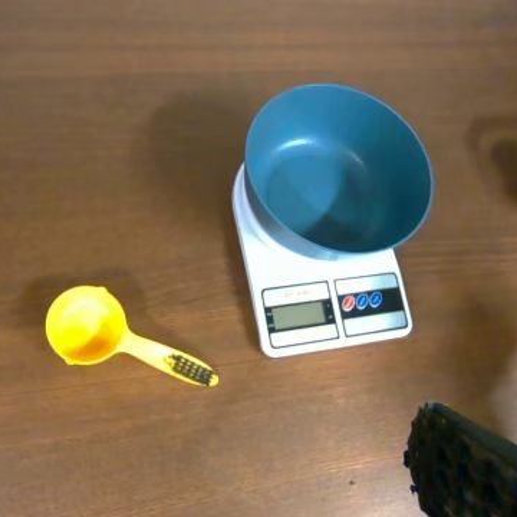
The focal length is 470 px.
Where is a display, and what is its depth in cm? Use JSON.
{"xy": [302, 315], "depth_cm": 43.6}
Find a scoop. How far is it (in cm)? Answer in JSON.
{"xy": [88, 331], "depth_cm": 40.8}
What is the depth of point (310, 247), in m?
0.375
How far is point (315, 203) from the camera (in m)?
0.462
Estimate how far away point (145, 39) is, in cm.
55.1
